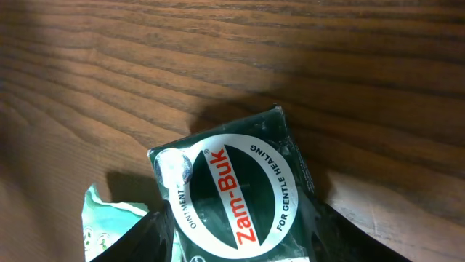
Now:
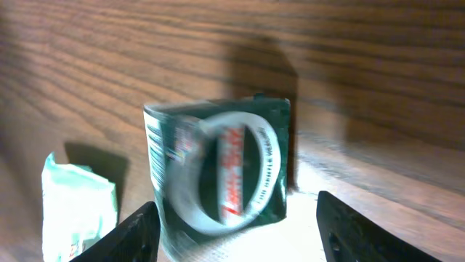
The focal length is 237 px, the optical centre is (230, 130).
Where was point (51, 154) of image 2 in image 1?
[93, 187]
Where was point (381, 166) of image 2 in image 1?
out of view
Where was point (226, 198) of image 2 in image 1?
moved
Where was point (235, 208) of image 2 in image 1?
moved
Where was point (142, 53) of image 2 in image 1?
[235, 52]
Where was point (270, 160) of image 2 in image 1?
moved
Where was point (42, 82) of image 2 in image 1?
[81, 97]
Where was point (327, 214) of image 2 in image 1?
on the gripper
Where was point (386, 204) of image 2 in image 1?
out of view
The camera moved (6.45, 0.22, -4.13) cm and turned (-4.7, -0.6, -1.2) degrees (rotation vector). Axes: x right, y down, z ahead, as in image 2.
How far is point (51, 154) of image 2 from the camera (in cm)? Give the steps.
Same point in image 1: (93, 187)
Lens distortion: small
Corrected for the turn = (93, 187) rotated by (4.7, 0.6, 1.2) degrees = (97, 164)
Shift in x = 97 − 51 = 46 px
Pixels from centre = 97 − 230 = -133 px
Depth = (focal length × move right − pixels from centre × move ahead) ÷ shift = (237 × 6.45 − (-133) × (-4.13)) ÷ 46 = (1528.65 − 549.29) ÷ 46 = 979.36 ÷ 46 = 21.3 cm
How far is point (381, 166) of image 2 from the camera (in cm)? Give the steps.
Same point in image 1: out of view, so can't triangulate
Depth ≈ 11.2 cm
